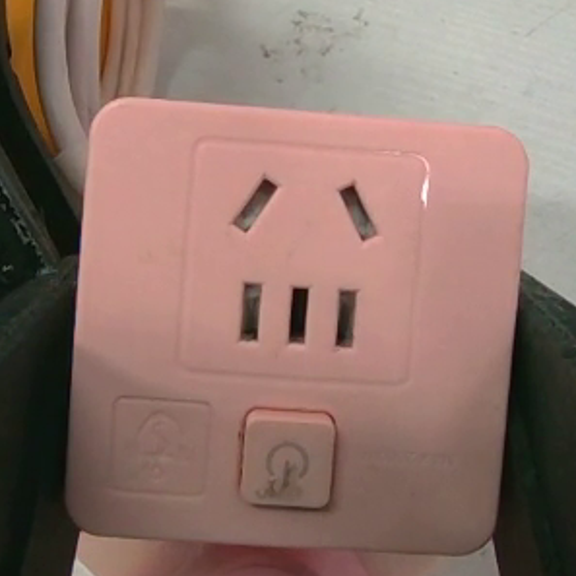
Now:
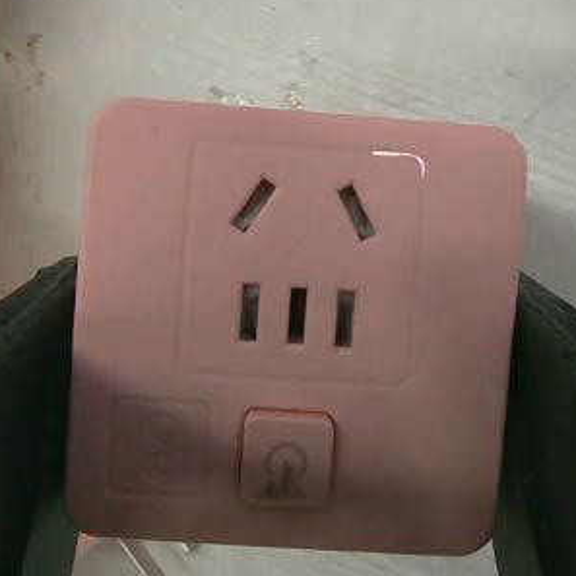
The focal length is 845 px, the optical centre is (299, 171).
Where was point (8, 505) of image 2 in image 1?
on the gripper
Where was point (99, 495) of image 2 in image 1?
moved
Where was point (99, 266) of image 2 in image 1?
moved
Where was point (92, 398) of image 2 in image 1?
moved
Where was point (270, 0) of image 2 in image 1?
out of view
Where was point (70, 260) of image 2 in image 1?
on the gripper
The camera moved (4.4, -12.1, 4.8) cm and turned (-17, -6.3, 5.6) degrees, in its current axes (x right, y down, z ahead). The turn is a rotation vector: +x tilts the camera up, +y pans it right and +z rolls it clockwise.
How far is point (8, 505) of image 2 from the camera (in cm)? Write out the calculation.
Match in image 1: it moves with the camera, so can't triangulate
Depth ~ 9.7 cm
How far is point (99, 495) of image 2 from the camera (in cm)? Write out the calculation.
Match in image 1: it moved, so can't triangulate
Depth ~ 10.5 cm
